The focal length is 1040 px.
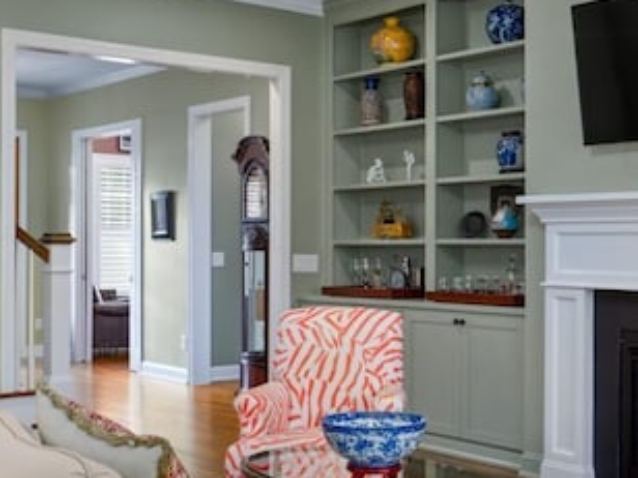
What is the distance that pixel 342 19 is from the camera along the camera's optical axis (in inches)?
261

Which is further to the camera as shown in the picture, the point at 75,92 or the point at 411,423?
the point at 75,92

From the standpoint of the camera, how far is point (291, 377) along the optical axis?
15.3 feet

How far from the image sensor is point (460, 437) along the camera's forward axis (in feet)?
18.3

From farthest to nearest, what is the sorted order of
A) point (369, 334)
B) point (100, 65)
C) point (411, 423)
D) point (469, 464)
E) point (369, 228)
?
point (100, 65) > point (369, 228) > point (469, 464) > point (369, 334) > point (411, 423)

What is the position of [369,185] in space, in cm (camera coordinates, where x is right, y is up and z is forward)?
(32, 33, 642)

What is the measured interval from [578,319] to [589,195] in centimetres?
62

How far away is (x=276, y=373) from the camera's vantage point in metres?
4.86

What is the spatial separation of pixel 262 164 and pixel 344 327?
3.54 meters

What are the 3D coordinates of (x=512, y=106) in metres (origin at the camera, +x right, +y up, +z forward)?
(1.08, 0.74, 5.75)

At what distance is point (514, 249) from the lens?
5827 millimetres

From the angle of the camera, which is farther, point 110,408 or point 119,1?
point 110,408

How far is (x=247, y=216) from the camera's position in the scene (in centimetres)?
816

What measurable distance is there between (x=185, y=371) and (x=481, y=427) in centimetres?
378

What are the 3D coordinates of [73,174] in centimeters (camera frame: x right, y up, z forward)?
(-240, 63, 1034)

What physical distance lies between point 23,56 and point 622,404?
5.74 metres

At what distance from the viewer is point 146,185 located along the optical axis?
30.7 ft

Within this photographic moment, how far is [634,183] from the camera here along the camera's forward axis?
463cm

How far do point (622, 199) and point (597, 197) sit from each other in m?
0.13

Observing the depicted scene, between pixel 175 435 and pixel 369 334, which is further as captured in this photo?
pixel 175 435

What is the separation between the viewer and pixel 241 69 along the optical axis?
6.37 m

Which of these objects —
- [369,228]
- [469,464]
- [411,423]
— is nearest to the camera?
[411,423]

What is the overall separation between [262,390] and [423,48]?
2.80m
